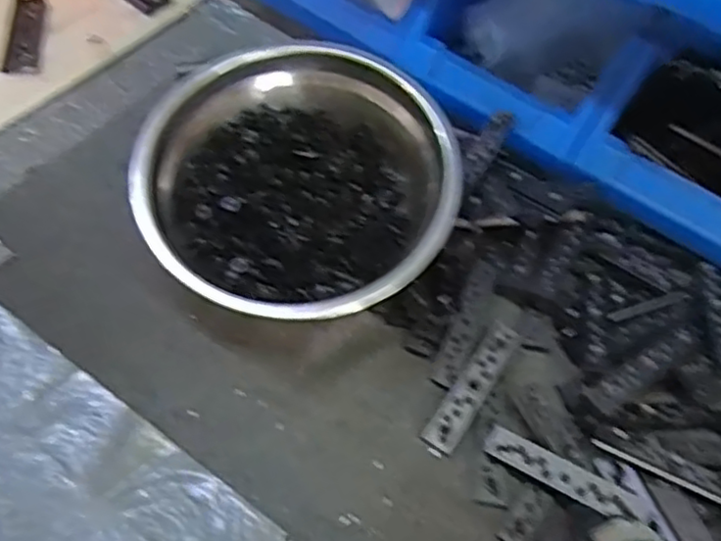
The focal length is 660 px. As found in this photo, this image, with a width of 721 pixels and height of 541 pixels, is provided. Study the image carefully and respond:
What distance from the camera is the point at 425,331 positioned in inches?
16.39

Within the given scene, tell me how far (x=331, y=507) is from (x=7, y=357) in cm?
21.1

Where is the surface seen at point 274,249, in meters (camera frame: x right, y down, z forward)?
(-0.056, -0.014, 0.434)

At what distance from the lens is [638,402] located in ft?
1.335

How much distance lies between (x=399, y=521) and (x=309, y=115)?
279 millimetres

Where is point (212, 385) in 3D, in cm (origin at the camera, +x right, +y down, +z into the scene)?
(-8.8, 6.8, 39.1)

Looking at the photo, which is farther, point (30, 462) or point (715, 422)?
point (715, 422)

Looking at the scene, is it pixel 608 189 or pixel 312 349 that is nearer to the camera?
pixel 312 349

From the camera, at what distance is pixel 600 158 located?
45.9cm

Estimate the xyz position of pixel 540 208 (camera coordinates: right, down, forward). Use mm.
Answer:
(123, -43, 455)

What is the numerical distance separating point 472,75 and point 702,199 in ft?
0.598

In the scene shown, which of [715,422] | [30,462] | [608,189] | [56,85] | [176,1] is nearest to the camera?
[30,462]

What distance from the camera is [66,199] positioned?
1.497 feet

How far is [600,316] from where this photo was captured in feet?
1.400

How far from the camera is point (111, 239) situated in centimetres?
44.4

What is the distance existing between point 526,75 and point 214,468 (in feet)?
1.313

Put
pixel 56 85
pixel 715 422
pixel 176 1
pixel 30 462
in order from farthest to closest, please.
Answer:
pixel 176 1, pixel 56 85, pixel 715 422, pixel 30 462

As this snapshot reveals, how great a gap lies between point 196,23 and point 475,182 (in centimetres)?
29.2

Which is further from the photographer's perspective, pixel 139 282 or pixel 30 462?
pixel 139 282

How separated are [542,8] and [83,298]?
384 mm

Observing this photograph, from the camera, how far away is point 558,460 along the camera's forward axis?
37.1 cm

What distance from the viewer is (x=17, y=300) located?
0.415 metres

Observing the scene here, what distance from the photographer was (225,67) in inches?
17.25
